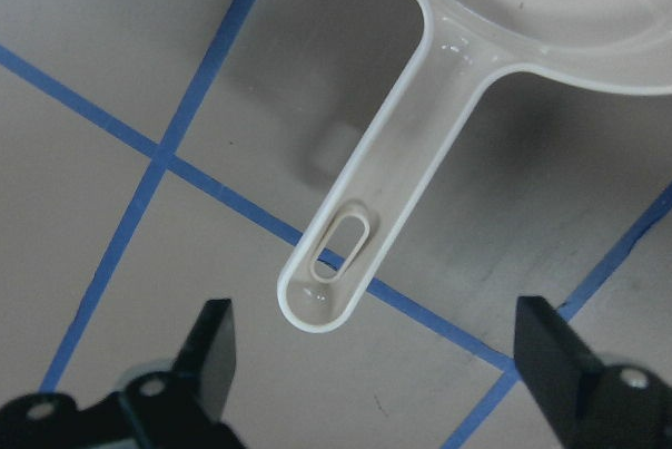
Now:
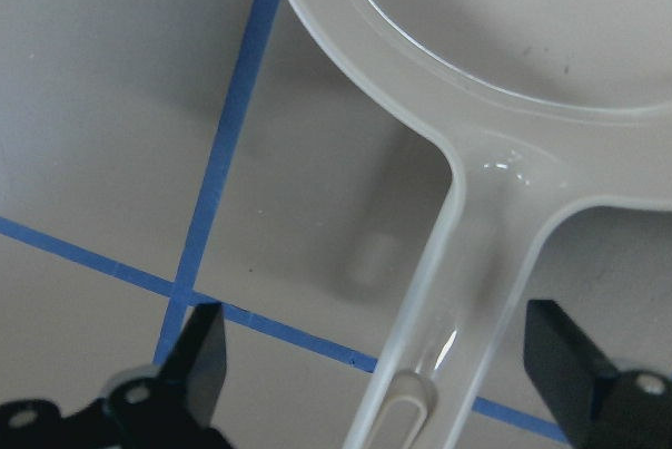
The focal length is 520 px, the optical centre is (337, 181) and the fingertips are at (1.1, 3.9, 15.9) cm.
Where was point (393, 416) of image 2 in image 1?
[342, 230]
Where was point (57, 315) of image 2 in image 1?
[42, 163]
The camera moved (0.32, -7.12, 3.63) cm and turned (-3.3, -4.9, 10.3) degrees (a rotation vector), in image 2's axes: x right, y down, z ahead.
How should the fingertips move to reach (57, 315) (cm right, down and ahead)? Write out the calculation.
Match in image 1: (42, 163)
Lens distortion: small
Corrected for the turn = (42, 163) rotated by (3.3, 4.9, -10.3) degrees = (97, 182)
Parallax in y = 182 - 315 = -133 px
Pixels from centre = 182 - 181 = 1 px
Depth = (focal length × move down - pixels from centre × move ahead) / parallax = (520 × (-7.12) - 1 × 3.63) / (-133) = (-3702.4 - 3.63) / (-133) = -3706.03 / (-133) = 27.9 cm
Right of the camera = (x - centre x) × depth / focal length = (57 - 337) × 27.9 / 520 = -15.0 cm
Down from the camera = (y - centre y) × depth / focal length = (315 - 181) × 27.9 / 520 = 7.2 cm
Offset = (right, down, depth) - fingertips = (-15.0, 7.2, 27.9) - (1.1, 3.9, 15.9) = (-16.1, 3.3, 12.0) cm
If I closed now, would that point be between the fingertips? no
